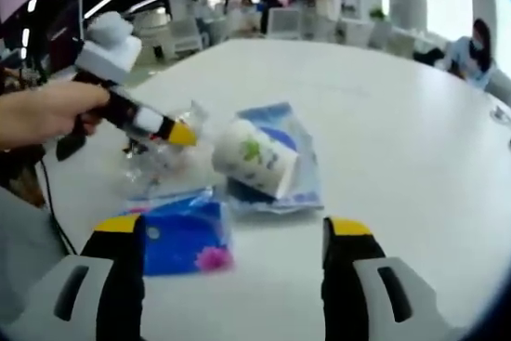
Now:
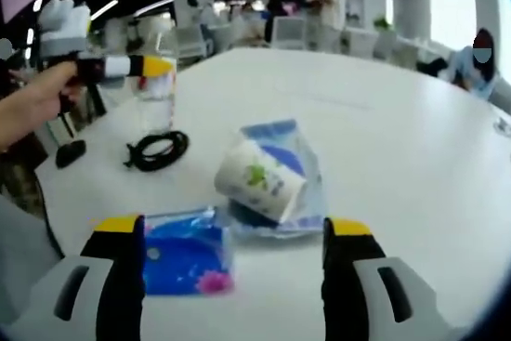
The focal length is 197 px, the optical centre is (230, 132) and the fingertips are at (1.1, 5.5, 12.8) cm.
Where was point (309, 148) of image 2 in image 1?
[304, 129]
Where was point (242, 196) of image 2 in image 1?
[239, 173]
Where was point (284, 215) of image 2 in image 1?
[280, 189]
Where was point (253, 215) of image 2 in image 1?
[249, 191]
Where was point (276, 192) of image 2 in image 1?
[271, 166]
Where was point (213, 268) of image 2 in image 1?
[211, 245]
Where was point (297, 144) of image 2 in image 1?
[292, 126]
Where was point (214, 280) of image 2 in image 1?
[212, 256]
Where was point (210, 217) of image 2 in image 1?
[208, 197]
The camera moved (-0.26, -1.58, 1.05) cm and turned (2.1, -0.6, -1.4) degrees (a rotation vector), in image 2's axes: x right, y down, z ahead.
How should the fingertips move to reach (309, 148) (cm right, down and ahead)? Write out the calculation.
Same point in image 1: (304, 129)
Lens distortion: too large to triangulate
Depth ≈ 28.7 cm
Right of the camera ≈ 12.2 cm
Down from the camera ≈ 2.5 cm
From the fingertips = (right, down, depth) - fingertips = (12.2, 2.5, 28.7) - (1.1, 5.5, 12.8) = (11.1, -3.0, 15.9) cm
Is that point where the fingertips would close? no
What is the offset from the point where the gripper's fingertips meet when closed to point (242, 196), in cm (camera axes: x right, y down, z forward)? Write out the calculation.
Same point in image 1: (239, 173)
Lens distortion: too large to triangulate
Depth ≈ 19.4 cm
Right of the camera ≈ 1.3 cm
Down from the camera ≈ 6.6 cm
From the fingertips = (right, down, depth) - fingertips = (1.3, 6.6, 19.4) - (1.1, 5.5, 12.8) = (0.2, 1.1, 6.6) cm
Is that point where the fingertips would close? no
